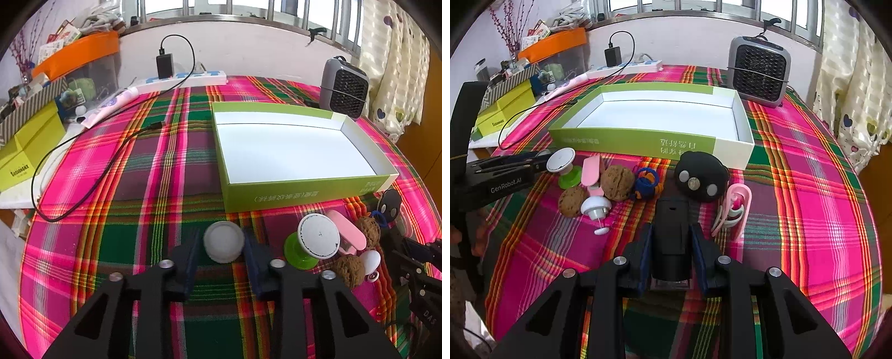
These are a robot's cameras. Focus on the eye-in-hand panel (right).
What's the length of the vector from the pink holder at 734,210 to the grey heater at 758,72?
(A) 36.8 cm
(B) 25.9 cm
B
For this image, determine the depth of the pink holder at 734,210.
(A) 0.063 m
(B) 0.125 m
B
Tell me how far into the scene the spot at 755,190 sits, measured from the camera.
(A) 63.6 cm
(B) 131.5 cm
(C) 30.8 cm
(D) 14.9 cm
D
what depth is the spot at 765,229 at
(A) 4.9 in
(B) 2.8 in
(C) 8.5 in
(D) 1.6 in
A
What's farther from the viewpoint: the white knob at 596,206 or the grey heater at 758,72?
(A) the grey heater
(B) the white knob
A
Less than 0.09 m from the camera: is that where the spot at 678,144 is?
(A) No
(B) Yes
A
